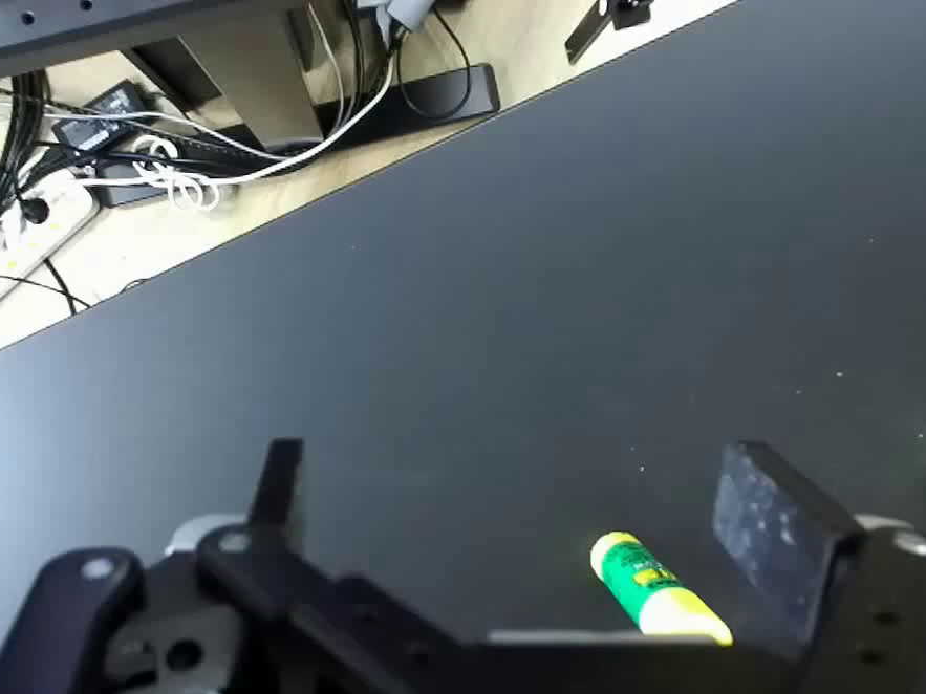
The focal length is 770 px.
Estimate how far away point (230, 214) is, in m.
1.37
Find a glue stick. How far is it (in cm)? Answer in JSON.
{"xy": [658, 586], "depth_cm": 36.4}
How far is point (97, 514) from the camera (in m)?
0.44
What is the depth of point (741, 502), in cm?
15.2
